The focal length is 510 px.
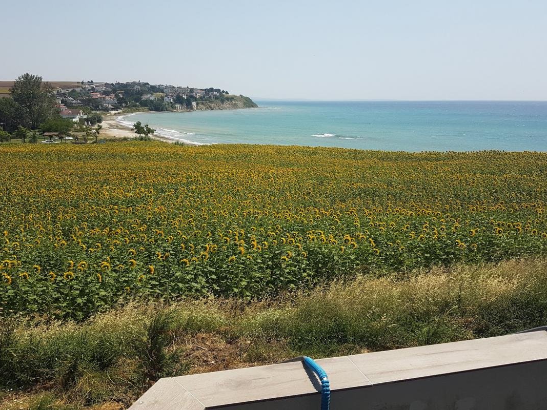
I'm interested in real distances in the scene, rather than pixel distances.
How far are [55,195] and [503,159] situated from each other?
70.1 ft

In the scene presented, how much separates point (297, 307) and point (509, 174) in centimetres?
1802

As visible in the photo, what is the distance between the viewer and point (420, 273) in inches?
334

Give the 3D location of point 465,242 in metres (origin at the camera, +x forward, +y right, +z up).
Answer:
(10.29, 3.88, -0.76)

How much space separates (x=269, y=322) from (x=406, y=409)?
255 centimetres

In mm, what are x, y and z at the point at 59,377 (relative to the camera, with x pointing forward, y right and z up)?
(4544, -1909, -1545)

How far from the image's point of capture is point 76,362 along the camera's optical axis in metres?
4.72

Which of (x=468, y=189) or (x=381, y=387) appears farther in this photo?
(x=468, y=189)

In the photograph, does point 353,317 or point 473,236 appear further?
point 473,236

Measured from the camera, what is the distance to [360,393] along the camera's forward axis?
129 inches

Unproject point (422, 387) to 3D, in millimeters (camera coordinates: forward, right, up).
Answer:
(3417, 1000, -1230)

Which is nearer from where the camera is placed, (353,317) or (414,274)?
(353,317)

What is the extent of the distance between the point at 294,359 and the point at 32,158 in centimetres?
2816

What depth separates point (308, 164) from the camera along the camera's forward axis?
1004 inches

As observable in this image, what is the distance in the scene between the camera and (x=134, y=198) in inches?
634

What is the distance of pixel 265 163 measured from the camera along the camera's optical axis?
26.3m

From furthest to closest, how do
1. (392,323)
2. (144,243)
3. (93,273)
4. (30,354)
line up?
(144,243) → (93,273) → (392,323) → (30,354)

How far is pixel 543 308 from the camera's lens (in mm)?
6082

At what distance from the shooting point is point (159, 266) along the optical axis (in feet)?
27.7

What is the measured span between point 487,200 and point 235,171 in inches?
410

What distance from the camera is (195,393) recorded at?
3.11 m

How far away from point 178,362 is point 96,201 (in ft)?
38.4

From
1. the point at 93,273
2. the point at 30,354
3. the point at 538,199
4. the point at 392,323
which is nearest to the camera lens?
the point at 30,354
